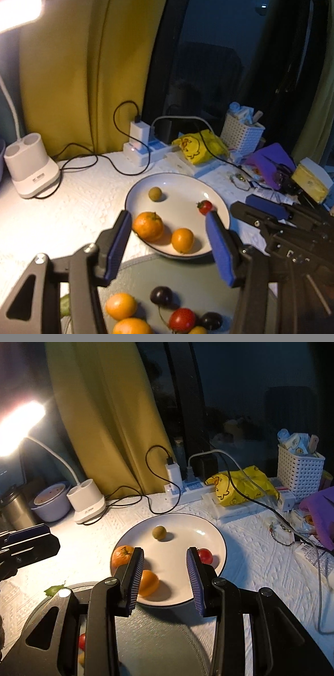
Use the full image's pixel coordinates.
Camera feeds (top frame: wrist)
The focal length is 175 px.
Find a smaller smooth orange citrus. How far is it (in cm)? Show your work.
Pixel: (182, 240)
Opposite edges: (170, 241), (195, 241)
Apparent size = 195 - 170 = 25 px
Physical size ~ 3.5 cm
Depth = focal length * physical size / apparent size = 175 * 3.5 / 25 = 24.5 cm
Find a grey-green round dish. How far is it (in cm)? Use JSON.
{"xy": [191, 276], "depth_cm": 21.4}
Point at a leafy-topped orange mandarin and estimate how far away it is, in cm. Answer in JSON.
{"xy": [148, 226], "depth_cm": 22.9}
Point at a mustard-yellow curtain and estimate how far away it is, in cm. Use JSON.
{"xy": [89, 66], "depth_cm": 25.7}
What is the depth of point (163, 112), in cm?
49.4
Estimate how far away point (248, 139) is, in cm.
46.8
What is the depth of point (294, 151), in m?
0.816
